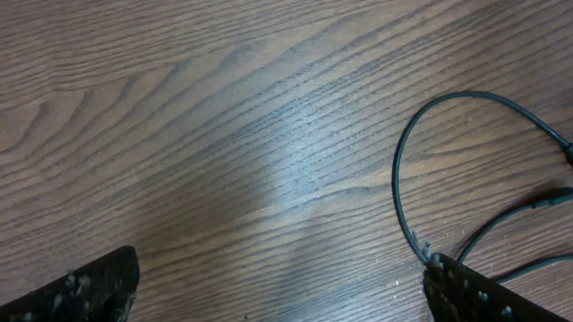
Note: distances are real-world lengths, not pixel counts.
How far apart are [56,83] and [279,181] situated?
17.2 centimetres

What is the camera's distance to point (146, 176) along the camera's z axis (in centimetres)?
20.5

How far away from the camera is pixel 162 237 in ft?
0.667

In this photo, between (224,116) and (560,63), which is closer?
(224,116)

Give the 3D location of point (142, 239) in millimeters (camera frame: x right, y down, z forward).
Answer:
(-101, 54, 202)

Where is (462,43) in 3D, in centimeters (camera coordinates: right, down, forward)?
(14.0, -9.5, 23.1)

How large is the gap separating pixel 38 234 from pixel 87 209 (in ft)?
0.115

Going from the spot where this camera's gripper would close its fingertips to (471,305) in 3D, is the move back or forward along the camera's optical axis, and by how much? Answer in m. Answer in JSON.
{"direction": "back", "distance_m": 0.022}

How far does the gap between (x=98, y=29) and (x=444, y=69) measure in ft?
0.862

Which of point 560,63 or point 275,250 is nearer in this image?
point 275,250

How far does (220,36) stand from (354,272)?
7.91 inches

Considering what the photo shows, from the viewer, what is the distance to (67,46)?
8.08 inches

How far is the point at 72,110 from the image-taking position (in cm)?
20.3

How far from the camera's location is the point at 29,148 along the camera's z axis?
19.9 cm

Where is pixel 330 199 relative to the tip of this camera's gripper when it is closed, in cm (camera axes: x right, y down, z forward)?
(3.3, -0.5, 12.0)

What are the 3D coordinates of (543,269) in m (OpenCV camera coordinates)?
(0.202, 0.085, 0.227)

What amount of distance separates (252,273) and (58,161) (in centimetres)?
15.6

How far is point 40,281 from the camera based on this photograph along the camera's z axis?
19.5 centimetres

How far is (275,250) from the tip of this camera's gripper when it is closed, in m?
0.119

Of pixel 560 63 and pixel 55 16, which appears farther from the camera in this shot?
pixel 560 63

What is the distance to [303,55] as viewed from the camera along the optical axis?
0.720ft

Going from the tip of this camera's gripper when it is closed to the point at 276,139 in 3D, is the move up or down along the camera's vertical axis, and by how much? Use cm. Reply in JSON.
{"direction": "up", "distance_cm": 4.9}

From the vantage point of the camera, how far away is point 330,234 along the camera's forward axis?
0.701 feet

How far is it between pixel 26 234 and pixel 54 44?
134 millimetres

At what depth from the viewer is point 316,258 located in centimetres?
21.2
